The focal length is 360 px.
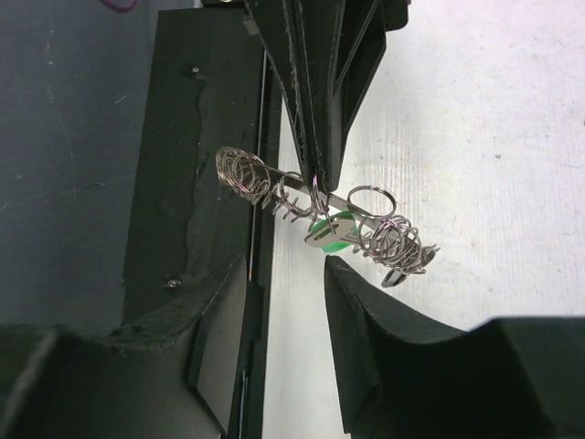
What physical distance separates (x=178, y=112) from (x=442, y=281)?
330 mm

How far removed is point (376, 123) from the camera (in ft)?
1.236

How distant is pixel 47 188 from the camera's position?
1.332 ft

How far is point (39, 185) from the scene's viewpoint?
1.339 ft

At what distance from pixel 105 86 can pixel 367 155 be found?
1.046 feet

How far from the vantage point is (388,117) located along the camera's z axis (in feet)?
1.236

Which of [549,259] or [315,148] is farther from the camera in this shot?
[549,259]

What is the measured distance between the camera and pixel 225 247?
369mm

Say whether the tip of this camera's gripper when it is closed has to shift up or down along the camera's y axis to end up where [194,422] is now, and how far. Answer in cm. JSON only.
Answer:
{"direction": "down", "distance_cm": 2.2}

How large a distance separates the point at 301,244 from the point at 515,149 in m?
0.233

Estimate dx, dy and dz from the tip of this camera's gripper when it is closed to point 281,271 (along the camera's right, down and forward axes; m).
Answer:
(-0.006, 0.033, 0.208)

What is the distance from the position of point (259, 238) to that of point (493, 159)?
0.247 meters

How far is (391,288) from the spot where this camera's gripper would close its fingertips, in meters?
0.221

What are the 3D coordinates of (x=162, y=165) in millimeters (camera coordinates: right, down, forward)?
(-141, -58, 394)

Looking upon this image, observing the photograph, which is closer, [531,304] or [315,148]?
[315,148]

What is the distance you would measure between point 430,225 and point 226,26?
322 mm

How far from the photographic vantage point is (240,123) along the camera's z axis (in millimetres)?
395

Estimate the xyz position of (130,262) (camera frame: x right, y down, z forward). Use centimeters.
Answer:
(-16.8, 4.6, 37.5)

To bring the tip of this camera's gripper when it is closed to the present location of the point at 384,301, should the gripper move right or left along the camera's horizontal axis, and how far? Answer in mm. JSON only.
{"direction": "right", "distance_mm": 27}

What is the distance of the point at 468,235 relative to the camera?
34.3 centimetres

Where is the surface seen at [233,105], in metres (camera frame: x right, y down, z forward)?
(-0.063, -0.125, 0.400)

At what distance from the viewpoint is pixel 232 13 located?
423mm

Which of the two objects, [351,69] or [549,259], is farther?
[549,259]

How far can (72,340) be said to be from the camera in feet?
0.122

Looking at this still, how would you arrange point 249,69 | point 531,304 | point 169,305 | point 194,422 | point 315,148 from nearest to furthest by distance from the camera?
point 194,422 → point 169,305 → point 315,148 → point 531,304 → point 249,69

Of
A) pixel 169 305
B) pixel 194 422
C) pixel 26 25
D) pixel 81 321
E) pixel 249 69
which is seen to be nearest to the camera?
pixel 194 422

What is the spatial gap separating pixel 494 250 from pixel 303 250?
0.181 m
